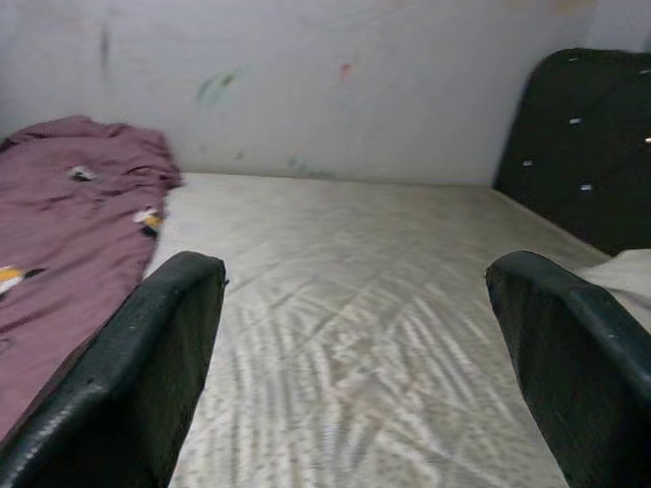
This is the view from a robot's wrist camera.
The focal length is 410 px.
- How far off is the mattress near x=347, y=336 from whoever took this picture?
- 731 millimetres
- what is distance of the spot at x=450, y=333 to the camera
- 775 millimetres
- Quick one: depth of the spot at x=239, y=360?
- 642 millimetres
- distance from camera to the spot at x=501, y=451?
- 558 millimetres
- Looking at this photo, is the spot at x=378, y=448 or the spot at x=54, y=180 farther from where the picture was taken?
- the spot at x=54, y=180
